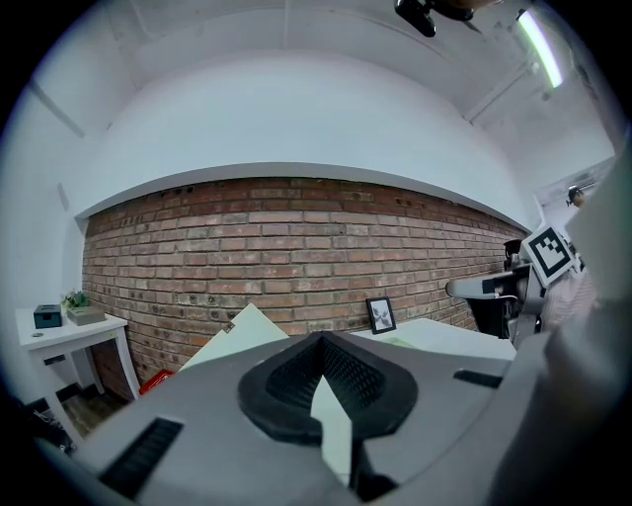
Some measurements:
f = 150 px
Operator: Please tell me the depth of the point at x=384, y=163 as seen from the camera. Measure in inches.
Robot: 22.6in
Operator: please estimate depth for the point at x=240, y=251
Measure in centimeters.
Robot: 57.3cm
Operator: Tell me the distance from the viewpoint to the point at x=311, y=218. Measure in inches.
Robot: 25.1in
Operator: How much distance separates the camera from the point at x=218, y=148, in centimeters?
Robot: 47.1cm
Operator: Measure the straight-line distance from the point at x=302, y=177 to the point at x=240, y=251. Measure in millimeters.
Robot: 439mm
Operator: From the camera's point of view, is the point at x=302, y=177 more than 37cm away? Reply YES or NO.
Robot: YES
